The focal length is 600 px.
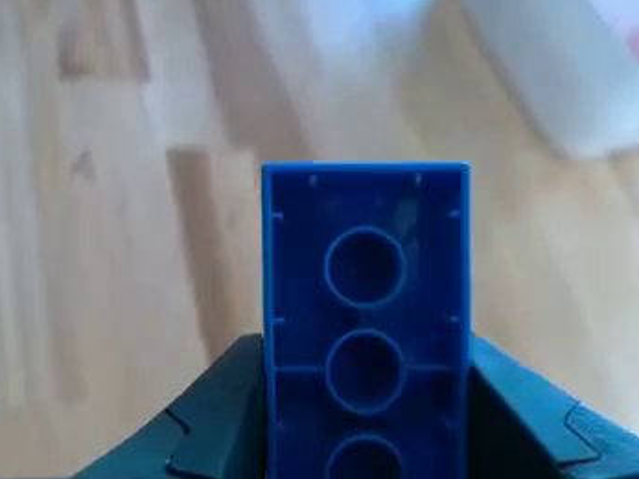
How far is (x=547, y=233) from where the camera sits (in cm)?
35.6

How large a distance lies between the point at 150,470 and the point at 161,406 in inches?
6.81

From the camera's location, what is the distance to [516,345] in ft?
1.00

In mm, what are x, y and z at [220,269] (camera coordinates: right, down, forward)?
(-44, 14, 260)

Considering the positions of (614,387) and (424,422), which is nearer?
(424,422)

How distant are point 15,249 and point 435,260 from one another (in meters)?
0.20

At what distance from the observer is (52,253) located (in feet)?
0.77

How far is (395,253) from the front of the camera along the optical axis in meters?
0.09

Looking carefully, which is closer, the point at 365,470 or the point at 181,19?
the point at 365,470

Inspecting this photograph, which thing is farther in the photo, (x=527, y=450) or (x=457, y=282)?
(x=457, y=282)

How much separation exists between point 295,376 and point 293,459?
0.01 meters

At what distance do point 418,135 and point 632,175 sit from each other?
17.4 cm

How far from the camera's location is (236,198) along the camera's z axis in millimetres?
283

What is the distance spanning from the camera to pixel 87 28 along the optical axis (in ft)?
0.97

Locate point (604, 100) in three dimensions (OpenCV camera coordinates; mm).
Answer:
(171, -83, 365)

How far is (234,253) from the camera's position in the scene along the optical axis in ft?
0.88

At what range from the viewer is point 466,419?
0.08 meters

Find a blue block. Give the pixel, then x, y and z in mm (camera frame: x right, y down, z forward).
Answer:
(361, 349), at (6, 16, 87)
